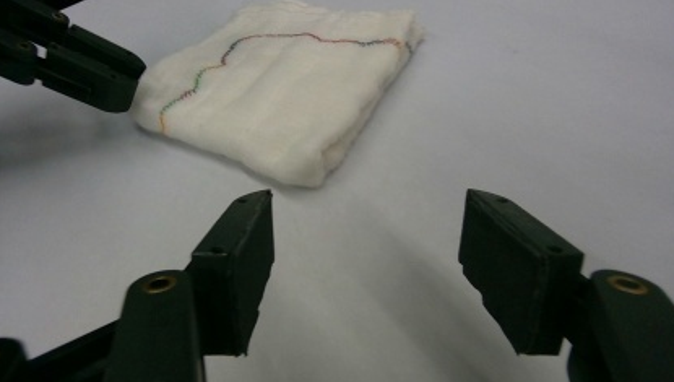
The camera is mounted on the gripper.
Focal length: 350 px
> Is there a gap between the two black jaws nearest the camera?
Yes, they are open.
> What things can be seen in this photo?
A folded cream cloth with a multicolored stitched line, a pale flat surface, and black gripper parts.
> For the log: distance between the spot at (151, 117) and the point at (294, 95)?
8.9 cm
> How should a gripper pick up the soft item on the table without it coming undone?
Pinch all its layers together gently but firmly and lift slowly so that it stays folded.
